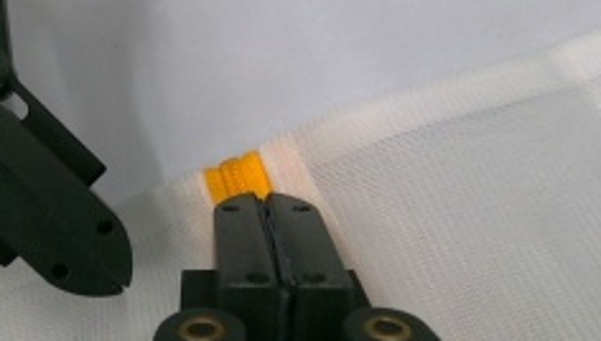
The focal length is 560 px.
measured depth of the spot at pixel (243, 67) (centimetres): 14.3
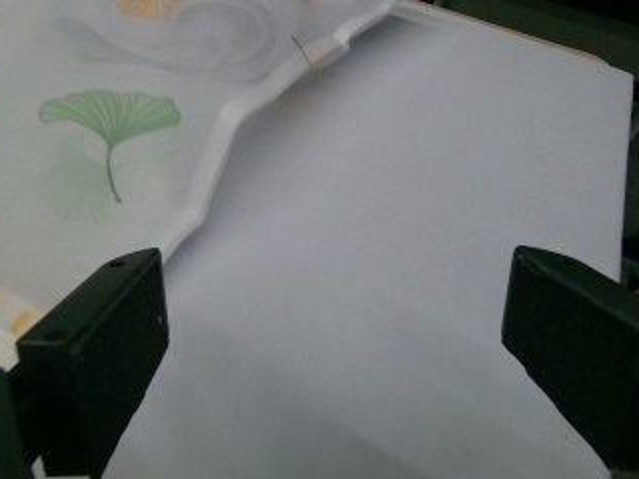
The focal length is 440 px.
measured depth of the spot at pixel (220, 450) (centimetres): 12.4
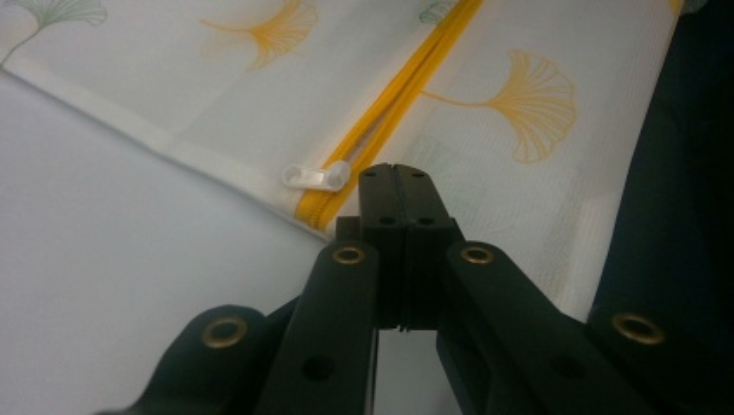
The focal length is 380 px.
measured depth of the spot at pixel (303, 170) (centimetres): 13.4
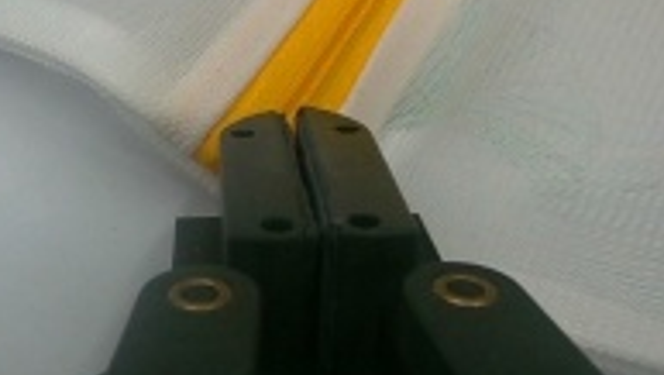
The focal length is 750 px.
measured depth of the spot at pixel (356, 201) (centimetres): 8.3
